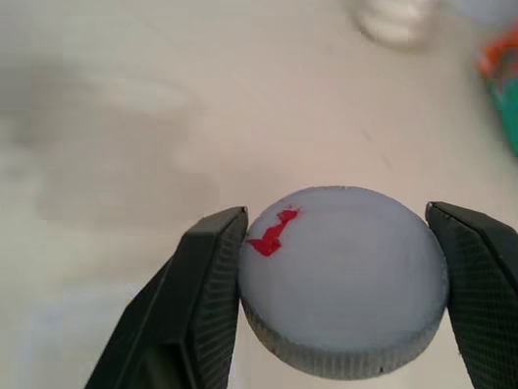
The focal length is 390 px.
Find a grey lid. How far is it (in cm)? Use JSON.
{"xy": [340, 280], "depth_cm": 8.2}
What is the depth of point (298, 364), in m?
0.08
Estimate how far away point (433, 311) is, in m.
0.08
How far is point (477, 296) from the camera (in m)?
0.07
